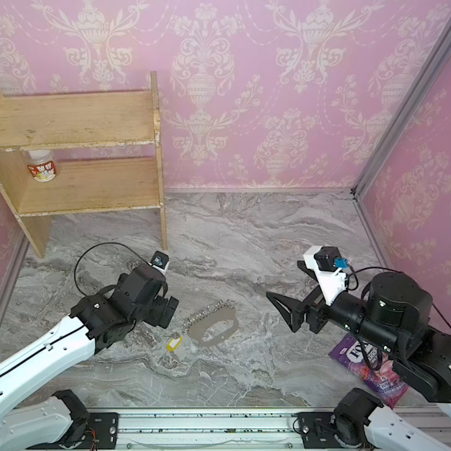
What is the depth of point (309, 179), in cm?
124.0
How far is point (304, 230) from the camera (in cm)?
112.1
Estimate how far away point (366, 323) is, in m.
0.51
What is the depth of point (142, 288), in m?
0.58
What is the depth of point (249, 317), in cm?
92.3
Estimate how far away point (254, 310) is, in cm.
93.6
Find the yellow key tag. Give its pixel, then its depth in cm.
(172, 344), 87.2 cm
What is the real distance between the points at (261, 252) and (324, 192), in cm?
37.9
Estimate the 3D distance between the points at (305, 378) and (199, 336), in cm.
27.6
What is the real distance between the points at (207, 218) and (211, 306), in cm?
32.8
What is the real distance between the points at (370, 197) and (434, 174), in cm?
30.6
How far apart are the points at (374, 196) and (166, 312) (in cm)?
90.5
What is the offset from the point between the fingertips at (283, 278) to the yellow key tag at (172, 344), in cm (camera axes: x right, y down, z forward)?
-21.5, 21.0, 23.2
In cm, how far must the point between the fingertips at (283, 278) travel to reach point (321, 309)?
10.7
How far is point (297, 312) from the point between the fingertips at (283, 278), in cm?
10.9
